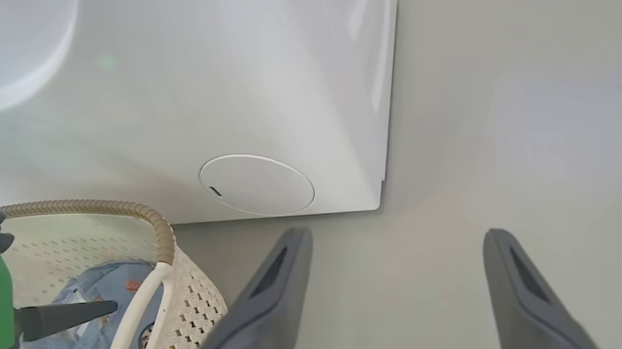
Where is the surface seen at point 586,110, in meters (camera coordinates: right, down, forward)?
(0.293, -0.069, 0.421)

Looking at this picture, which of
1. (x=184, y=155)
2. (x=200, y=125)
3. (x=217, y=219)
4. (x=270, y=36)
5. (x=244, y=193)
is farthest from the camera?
(x=217, y=219)

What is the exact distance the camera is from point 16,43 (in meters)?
0.34

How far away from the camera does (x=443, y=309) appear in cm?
37.0

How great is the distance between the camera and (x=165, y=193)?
1.521ft

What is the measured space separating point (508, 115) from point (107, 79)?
382mm

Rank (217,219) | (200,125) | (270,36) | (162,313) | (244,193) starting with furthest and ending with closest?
(217,219), (244,193), (200,125), (162,313), (270,36)

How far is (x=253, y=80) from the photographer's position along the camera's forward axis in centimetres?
30.5

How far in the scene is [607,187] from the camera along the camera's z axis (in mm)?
369

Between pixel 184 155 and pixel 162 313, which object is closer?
pixel 162 313

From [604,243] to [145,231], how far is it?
1.316 feet

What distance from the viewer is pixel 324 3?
0.999ft

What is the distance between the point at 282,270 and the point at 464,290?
33.0 centimetres

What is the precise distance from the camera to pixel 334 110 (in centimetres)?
32.1

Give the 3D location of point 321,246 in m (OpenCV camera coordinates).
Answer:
(0.012, 0.075, 0.454)

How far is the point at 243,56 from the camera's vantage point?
28.8 centimetres

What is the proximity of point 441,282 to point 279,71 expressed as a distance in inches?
9.28

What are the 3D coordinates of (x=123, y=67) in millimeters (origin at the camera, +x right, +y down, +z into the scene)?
(-125, -73, 313)

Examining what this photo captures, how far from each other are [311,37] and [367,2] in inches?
7.29

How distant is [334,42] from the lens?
1.034 feet

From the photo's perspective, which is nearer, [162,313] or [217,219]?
[162,313]

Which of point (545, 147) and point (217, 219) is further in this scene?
point (217, 219)

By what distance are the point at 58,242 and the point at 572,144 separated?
0.52 m
